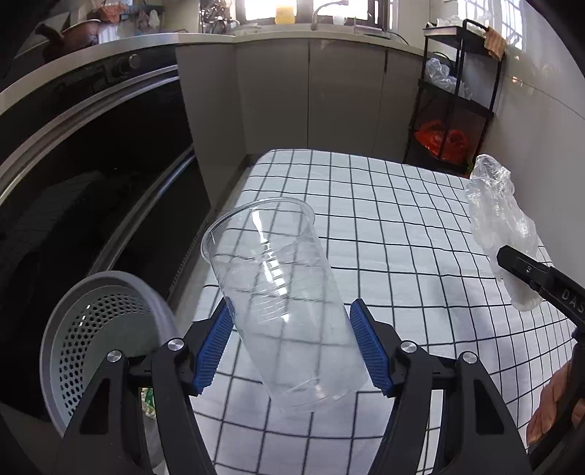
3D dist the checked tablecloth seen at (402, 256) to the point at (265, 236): 234 millimeters
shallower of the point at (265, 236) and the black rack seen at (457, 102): The point at (265, 236)
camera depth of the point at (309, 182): 384 millimeters
